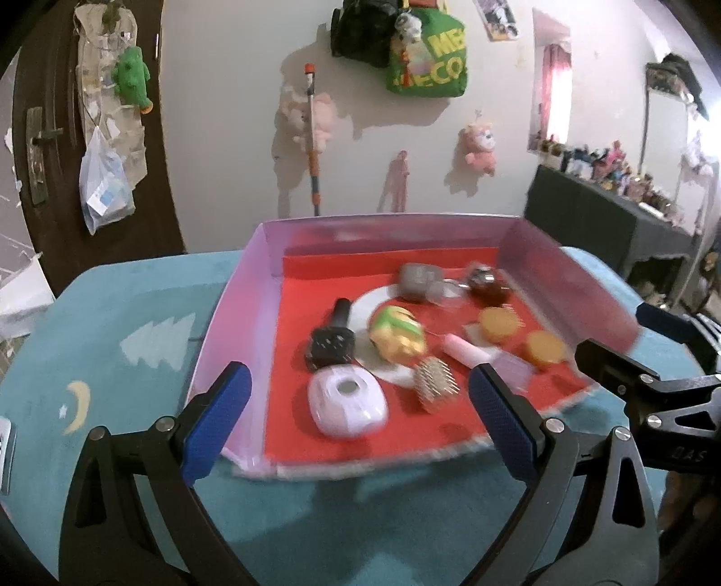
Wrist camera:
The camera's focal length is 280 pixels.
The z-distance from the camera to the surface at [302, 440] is 15 centimetres.
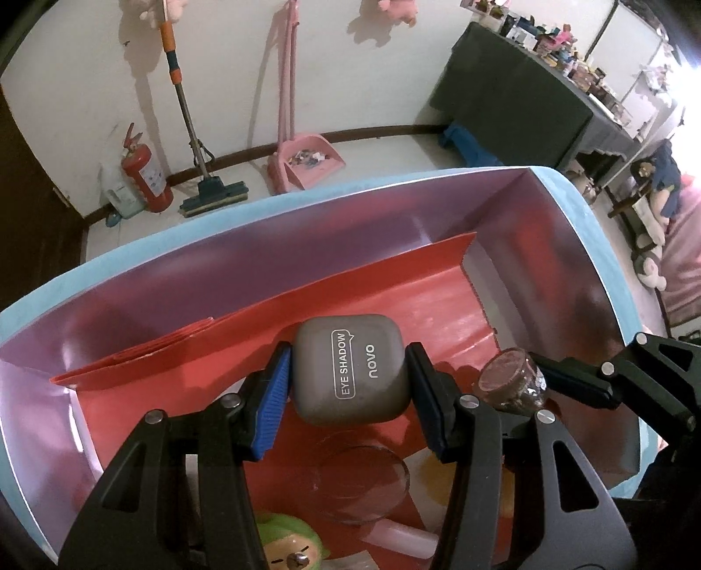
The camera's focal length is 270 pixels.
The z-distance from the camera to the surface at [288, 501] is 10 centimetres.
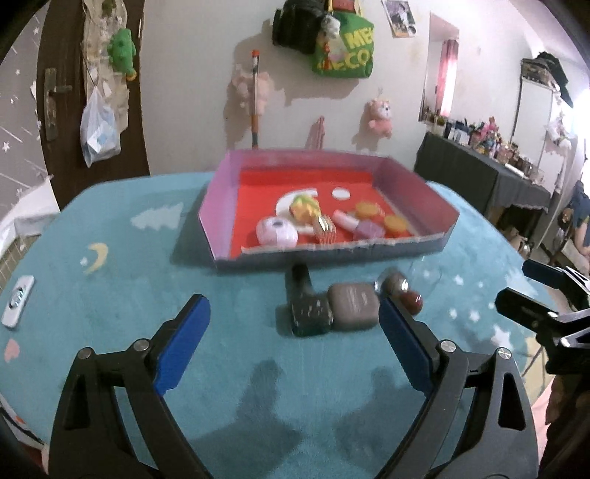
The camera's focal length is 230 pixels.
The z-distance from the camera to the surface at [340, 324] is 18 centimetres.
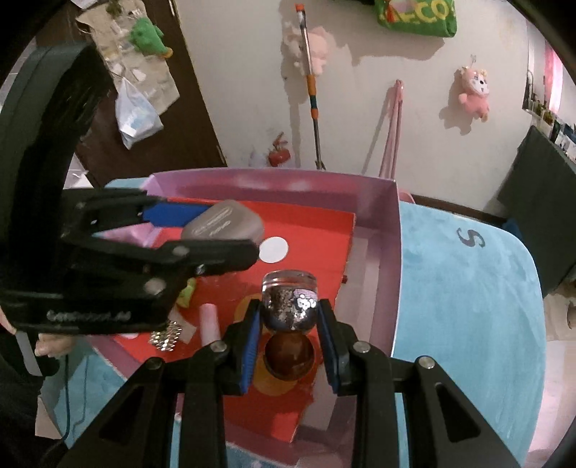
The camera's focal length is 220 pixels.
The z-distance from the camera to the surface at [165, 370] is 7 centimetres.
